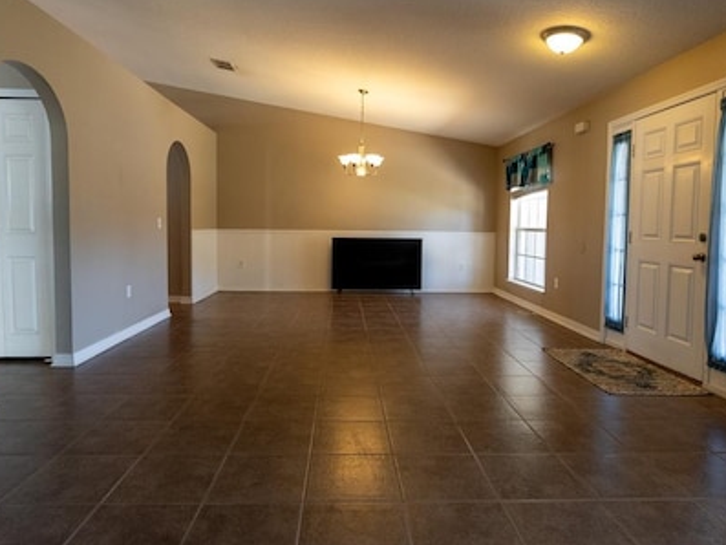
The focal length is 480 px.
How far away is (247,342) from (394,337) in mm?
1407

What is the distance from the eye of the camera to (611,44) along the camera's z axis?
341 centimetres

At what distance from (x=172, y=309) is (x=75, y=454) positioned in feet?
13.1

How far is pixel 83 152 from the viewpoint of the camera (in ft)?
12.0

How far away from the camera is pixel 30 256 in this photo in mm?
3618

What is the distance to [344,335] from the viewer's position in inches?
190

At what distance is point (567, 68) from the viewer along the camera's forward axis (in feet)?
13.0

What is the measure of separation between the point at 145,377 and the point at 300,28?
9.33 ft

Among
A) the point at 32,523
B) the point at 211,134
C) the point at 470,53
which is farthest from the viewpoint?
the point at 211,134

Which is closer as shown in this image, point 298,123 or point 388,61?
point 388,61

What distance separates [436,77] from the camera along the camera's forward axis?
4563 mm

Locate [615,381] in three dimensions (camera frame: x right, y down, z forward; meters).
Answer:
(1.79, 0.76, 3.49)

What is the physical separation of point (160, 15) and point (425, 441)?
344cm

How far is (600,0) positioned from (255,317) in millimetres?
4554

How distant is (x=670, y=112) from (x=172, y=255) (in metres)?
5.98

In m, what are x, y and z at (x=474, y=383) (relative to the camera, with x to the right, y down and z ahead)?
(0.78, 0.77, 3.42)

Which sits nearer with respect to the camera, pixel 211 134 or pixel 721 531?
pixel 721 531

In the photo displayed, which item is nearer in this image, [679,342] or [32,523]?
[32,523]

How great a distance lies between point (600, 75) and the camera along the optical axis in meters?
4.10

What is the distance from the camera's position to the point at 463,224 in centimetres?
795

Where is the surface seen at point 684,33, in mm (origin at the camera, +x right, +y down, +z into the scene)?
(2151, -1604, 3172)

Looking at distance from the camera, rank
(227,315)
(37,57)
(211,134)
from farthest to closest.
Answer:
(211,134) > (227,315) > (37,57)

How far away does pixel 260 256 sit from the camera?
7.80m
